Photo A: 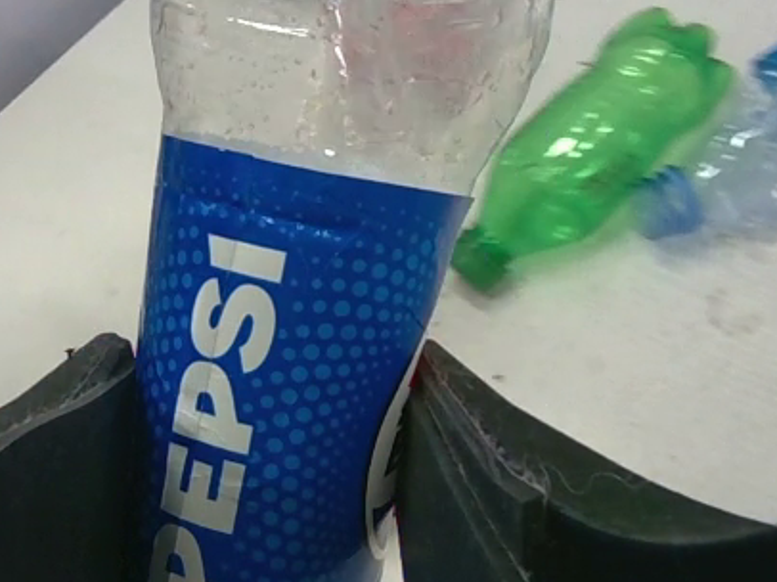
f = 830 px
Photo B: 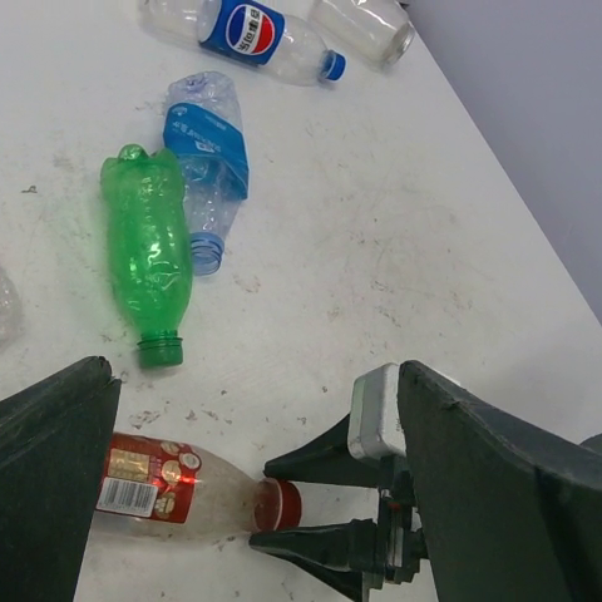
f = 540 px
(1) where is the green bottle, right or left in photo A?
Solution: right
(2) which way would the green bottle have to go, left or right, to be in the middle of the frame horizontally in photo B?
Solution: right
